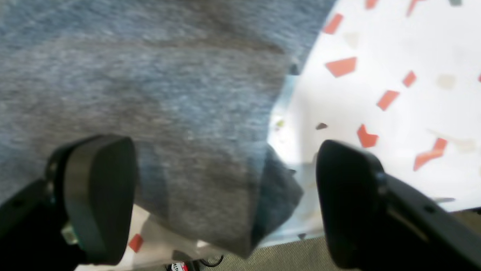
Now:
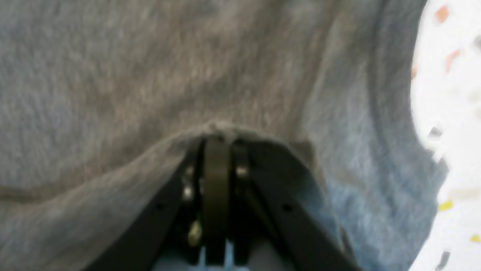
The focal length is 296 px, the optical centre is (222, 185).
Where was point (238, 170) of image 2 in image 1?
moved
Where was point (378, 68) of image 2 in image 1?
out of view
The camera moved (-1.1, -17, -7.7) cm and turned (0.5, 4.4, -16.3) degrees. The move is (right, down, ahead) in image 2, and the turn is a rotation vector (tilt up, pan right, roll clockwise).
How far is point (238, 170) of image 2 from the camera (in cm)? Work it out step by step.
Same point in image 1: it moved, so can't triangulate
Depth ≈ 9.6 cm
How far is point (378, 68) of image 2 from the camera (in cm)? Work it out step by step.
Same point in image 1: out of view, so can't triangulate
Depth ≈ 14.7 cm
